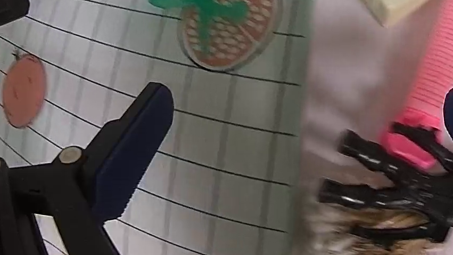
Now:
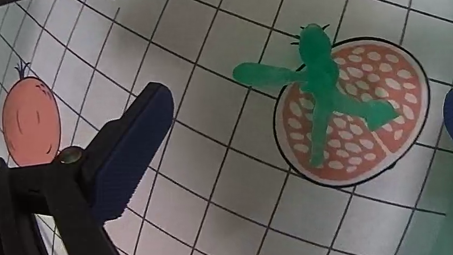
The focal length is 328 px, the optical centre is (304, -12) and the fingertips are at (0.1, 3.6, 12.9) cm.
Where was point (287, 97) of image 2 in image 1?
[186, 16]
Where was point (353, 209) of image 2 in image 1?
[236, 87]
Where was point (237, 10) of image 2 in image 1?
out of view
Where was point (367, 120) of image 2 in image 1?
[237, 21]
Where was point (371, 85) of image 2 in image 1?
out of view
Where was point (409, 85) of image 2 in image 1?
out of view
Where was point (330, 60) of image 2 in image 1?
out of view
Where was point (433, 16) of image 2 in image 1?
out of view
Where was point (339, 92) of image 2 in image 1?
[217, 6]
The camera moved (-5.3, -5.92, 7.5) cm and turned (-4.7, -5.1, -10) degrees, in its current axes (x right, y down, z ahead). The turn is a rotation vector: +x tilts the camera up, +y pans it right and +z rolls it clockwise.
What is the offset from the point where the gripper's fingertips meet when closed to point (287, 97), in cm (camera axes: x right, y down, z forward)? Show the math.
In image 1: (186, 16)
Lens distortion: small
Corrected for the turn = (186, 16) rotated by (4.7, 5.1, 10) degrees = (217, -29)
Disparity in y = -29 - 97 = -126 px
Pixels from centre = -29 - (-12) = -17 px
Depth = (focal length · move down - pixels from centre · move ahead) / disparity = (328 · (-5.92) - (-17) · 7.5) / (-126) = (-1941.76 - (-127.5)) / (-126) = -1814.26 / (-126) = 14.4 cm
Right of the camera ≈ -0.8 cm
Down from the camera ≈ 5.0 cm
Offset = (right, down, depth) - fingertips = (-0.8, 5.0, 14.4) - (0.1, 3.6, 12.9) = (-0.9, 1.4, 1.5) cm
Between the fingers? maybe
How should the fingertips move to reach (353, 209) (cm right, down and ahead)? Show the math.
In image 1: (236, 87)
Lens distortion: too large to triangulate
Estimated depth ≈ 11.8 cm
Right of the camera ≈ 2.1 cm
Down from the camera ≈ 9.6 cm
Offset = (right, down, depth) - fingertips = (2.1, 9.6, 11.8) - (0.1, 3.6, 12.9) = (2.0, 6.0, -1.1) cm
Between the fingers? no
